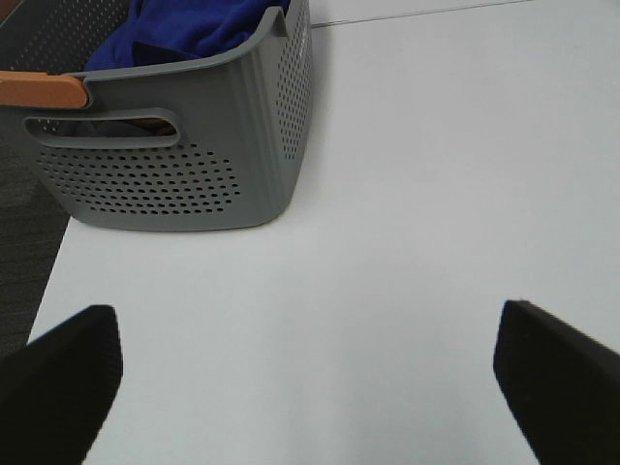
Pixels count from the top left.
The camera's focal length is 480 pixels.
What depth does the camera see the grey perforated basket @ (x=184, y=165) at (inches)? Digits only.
15.2
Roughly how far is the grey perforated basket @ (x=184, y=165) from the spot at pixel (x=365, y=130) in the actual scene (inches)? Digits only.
9.1
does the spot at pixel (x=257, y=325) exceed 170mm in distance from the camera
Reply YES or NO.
YES
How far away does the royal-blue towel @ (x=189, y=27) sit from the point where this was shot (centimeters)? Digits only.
55.4
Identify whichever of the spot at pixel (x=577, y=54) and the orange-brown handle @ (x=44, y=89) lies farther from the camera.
spot at pixel (x=577, y=54)
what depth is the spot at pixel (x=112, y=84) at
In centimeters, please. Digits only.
31.9
